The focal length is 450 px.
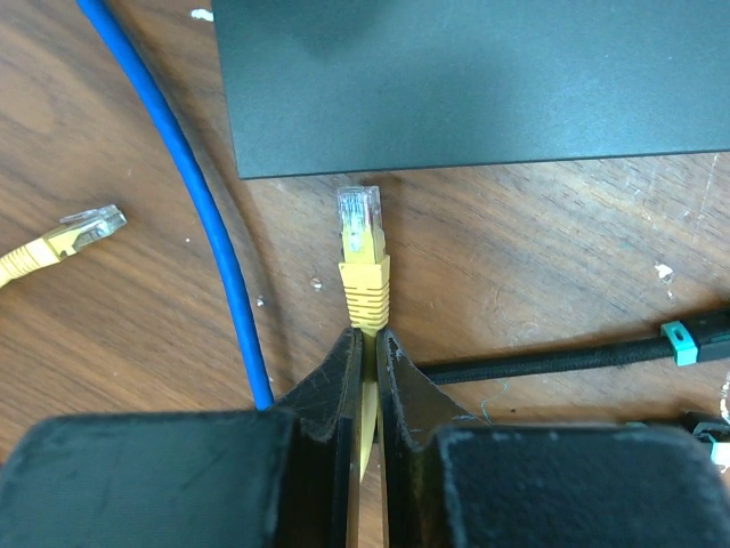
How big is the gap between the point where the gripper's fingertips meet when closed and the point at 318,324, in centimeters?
1.8

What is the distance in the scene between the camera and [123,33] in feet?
0.42

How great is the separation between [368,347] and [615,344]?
76 mm

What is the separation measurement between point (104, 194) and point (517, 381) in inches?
5.98

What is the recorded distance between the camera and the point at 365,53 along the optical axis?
0.329 feet

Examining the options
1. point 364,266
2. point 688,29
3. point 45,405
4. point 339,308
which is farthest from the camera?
point 45,405

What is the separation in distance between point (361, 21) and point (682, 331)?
12.3 centimetres

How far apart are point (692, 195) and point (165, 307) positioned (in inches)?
6.72

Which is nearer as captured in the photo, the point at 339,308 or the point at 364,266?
the point at 364,266

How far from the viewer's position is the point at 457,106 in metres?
0.10

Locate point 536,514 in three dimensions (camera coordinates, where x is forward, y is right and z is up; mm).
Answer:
(30, 11, -15)

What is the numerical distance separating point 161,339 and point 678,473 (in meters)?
0.17

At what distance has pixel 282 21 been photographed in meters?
0.10

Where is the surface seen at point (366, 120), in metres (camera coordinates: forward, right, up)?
(0.105, -0.002, 0.038)

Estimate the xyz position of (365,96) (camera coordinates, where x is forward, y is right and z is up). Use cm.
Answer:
(10.3, -0.2, 4.3)

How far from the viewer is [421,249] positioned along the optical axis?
139mm

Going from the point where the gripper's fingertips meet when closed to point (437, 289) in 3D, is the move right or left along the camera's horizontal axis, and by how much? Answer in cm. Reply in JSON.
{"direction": "right", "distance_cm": 2.1}

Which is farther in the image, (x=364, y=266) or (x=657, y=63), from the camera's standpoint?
(x=364, y=266)

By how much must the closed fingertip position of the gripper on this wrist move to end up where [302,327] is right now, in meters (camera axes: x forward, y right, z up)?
(0.005, -0.023, 0.002)

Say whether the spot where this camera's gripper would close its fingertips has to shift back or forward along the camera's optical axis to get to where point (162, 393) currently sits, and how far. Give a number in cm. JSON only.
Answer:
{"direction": "forward", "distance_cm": 2.4}

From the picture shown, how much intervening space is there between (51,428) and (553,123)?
103 mm

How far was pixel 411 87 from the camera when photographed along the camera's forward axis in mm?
102

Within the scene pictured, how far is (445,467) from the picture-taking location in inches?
1.25

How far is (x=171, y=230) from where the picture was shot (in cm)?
15.0

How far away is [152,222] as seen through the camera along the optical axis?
5.93 inches

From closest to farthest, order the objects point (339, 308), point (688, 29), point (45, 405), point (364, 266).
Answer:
point (688, 29)
point (364, 266)
point (339, 308)
point (45, 405)
